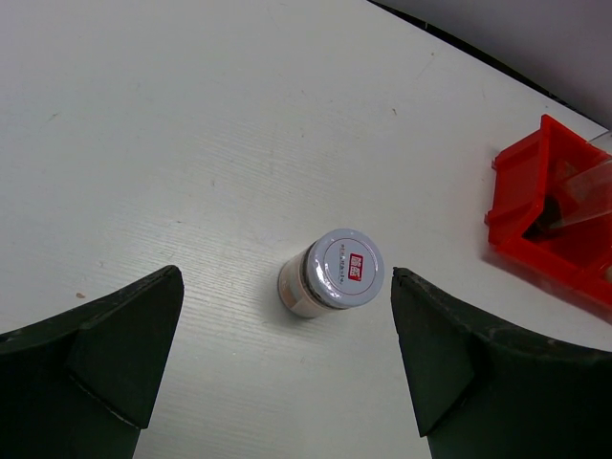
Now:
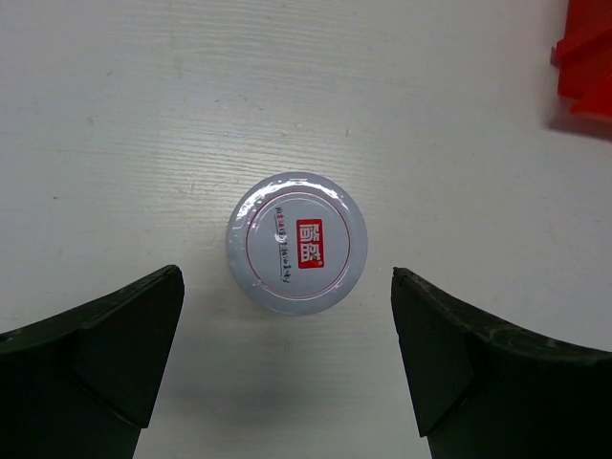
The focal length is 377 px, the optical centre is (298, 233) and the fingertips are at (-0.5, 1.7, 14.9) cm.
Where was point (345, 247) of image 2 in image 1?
[372, 274]
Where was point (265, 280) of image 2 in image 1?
[330, 279]
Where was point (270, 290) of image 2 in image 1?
[331, 286]
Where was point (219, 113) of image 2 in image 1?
[290, 199]
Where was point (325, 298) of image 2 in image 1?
[358, 299]
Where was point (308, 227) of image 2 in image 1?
[355, 259]
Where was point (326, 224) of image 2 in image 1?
[365, 259]
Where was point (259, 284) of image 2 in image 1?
[326, 281]
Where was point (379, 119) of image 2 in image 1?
[382, 227]
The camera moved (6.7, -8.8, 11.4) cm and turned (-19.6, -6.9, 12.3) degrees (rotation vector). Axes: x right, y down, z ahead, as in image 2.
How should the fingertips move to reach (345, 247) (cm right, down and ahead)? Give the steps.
In image 1: (372, 274)
Lens distortion: small
With the camera's turn undone = (372, 274) rotated by (19.6, 6.9, -12.3) degrees = (417, 120)
Shift in y = 120 - 247 = -127 px
Pixels from centre = 120 - 233 = -113 px
Depth = (focal length * move down - pixels from centre * move ahead) / shift = (377 * (-8.8) - (-113) * 11.4) / (-127) = (-3317.6 - (-1288.2)) / (-127) = -2029.4 / (-127) = 16.0 cm
Right of the camera = (x - centre x) * depth / focal length = (345 - 298) * 16.0 / 377 = 2.0 cm
Down from the camera = (y - centre y) * depth / focal length = (247 - 233) * 16.0 / 377 = 0.6 cm
Offset = (right, down, depth) - fingertips = (2.0, 0.6, 16.0) - (-0.5, 1.7, 14.9) = (2.5, -1.1, 1.1) cm
Between the fingers? no
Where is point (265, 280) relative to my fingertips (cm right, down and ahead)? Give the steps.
In image 1: (330, 279)
Lens distortion: small
With the camera's turn undone = (330, 279) rotated by (19.6, 6.9, -12.3) degrees = (373, 136)
Shift in y = 136 - 280 = -144 px
Pixels from centre = 136 - 233 = -97 px
Depth = (focal length * move down - pixels from centre * move ahead) / shift = (377 * (-8.8) - (-97) * 11.4) / (-144) = (-3317.6 - (-1105.8)) / (-144) = -2211.8 / (-144) = 15.4 cm
Right of the camera = (x - centre x) * depth / focal length = (265 - 298) * 15.4 / 377 = -1.3 cm
Down from the camera = (y - centre y) * depth / focal length = (280 - 233) * 15.4 / 377 = 1.9 cm
Offset = (right, down, depth) - fingertips = (-1.3, 1.9, 15.4) - (-0.5, 1.7, 14.9) = (-0.8, 0.2, 0.5) cm
Between the fingers? yes
